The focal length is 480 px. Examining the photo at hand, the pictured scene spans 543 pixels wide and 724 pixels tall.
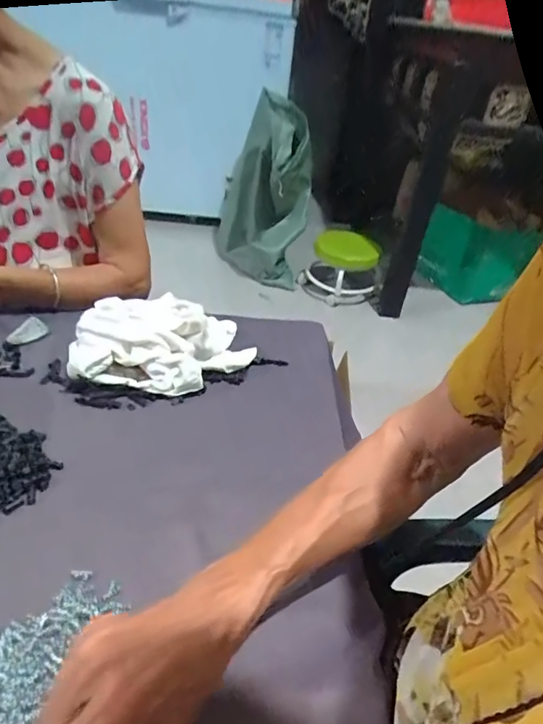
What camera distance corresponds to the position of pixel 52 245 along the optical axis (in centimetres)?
68.8

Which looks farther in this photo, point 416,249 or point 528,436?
point 416,249

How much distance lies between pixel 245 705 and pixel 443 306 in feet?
5.848

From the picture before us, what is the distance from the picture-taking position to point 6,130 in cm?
60.4

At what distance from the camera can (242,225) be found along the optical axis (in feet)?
6.140

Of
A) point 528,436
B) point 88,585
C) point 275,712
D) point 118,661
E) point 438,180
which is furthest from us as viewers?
point 438,180

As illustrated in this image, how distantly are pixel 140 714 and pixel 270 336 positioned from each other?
462 millimetres

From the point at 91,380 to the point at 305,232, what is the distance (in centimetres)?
151.3

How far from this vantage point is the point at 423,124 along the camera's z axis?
1721 mm

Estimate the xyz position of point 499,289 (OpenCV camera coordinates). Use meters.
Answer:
(0.893, -0.286, 1.890)

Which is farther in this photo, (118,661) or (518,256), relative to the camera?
(518,256)

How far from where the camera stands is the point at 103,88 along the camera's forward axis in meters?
0.603

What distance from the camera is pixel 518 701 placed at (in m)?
0.237

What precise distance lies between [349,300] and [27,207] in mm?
1383

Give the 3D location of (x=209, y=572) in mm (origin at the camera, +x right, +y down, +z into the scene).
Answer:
(-41, 138, 315)

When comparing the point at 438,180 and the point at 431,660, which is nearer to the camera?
the point at 431,660

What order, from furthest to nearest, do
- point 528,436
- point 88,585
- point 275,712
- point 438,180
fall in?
point 438,180 > point 88,585 > point 275,712 > point 528,436

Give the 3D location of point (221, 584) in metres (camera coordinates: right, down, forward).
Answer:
(-0.032, 0.140, 0.304)

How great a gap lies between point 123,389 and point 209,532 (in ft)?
0.640

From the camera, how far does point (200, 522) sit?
43.8 centimetres

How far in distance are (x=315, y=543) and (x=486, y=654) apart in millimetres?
118

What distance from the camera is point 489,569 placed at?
27.5 centimetres

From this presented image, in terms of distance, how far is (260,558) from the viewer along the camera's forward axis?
1.049 ft
